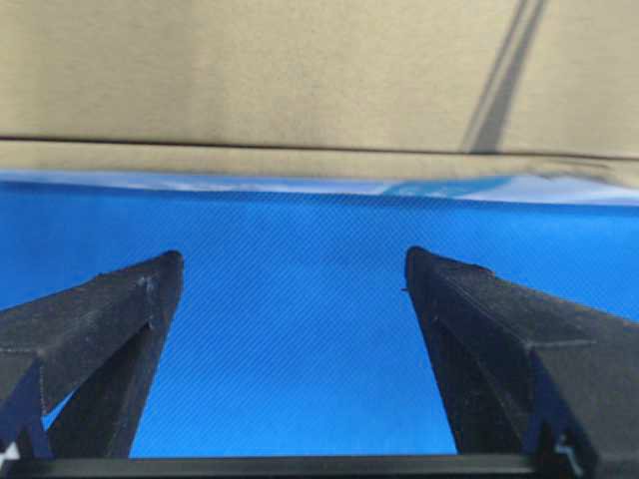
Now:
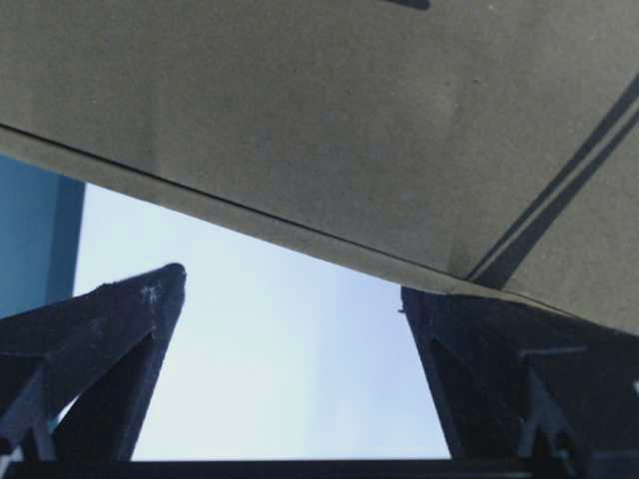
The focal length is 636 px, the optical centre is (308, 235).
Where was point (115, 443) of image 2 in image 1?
on the gripper
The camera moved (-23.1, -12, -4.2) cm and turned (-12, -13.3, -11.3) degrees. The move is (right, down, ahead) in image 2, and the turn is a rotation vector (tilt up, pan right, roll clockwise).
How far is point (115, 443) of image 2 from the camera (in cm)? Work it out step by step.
Match in image 1: it moves with the camera, so can't triangulate
Estimated depth ≈ 11.5 cm
